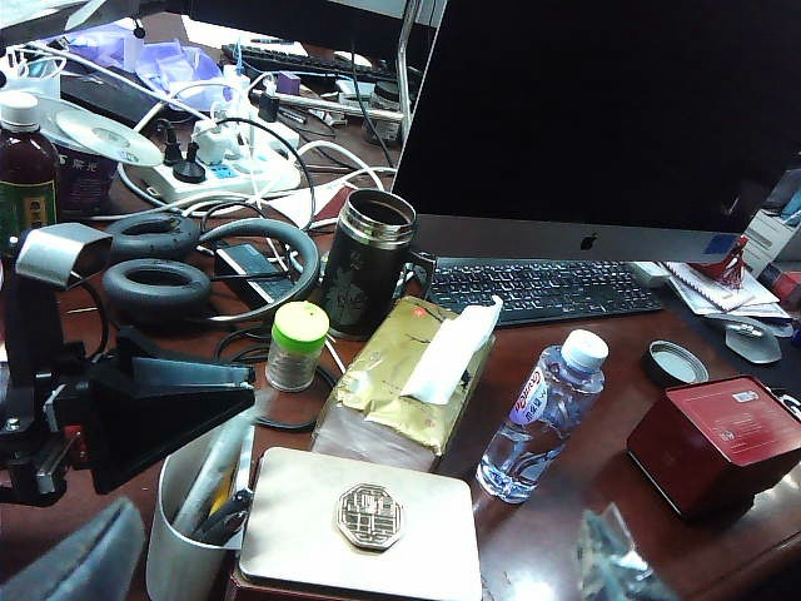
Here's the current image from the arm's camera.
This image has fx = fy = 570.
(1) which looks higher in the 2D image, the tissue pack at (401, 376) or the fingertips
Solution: the tissue pack at (401, 376)
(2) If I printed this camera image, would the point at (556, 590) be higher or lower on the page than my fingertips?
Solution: lower
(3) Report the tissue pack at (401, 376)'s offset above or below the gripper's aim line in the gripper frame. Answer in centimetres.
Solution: down: 23.2
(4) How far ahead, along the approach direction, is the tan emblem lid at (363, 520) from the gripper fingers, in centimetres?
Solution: 17.9
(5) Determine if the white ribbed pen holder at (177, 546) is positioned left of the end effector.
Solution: yes
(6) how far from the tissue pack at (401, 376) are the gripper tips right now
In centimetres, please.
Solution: 39.6
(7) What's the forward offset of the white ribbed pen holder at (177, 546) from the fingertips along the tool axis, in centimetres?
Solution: 14.2
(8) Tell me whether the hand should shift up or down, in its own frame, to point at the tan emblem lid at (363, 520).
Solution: down
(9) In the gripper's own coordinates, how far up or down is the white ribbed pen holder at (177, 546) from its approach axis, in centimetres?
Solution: down: 21.3
